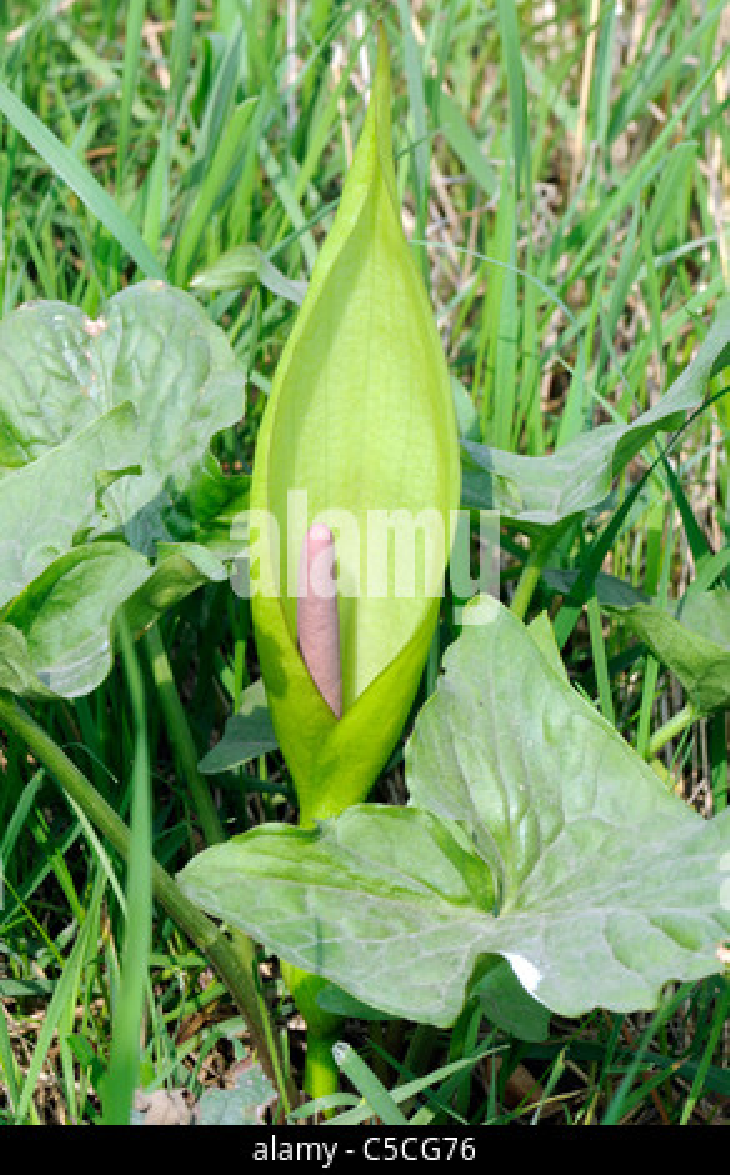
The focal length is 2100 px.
Does the camera see the spot at pixel (x=223, y=871) from a shorter distance than the spot at pixel (x=98, y=341)? Reply YES or NO.
Answer: YES
Does the camera see the arum maculatum plant at (x=348, y=508) from a shorter distance than the spot at pixel (x=536, y=968)? Reply YES or NO.
Answer: NO
dist the plant stem at (x=183, y=738) to the arum maculatum plant at (x=348, y=508) in mm? Reply in plain English.
Answer: 75 mm or so.
What's the depth of the plant stem at (x=183, y=738) in this frame in mm? Reply in plain English.
Answer: It's 535 mm away.
Guess how far the spot at pixel (x=296, y=418) is from the lens. Use mm. Reply in plain English.
Answer: I'd say 502 mm.
How far is the spot at pixel (x=536, y=968) from the spot at pixel (x=223, y=871) in mm? Reply in plain English.
Answer: The distance is about 71 mm.
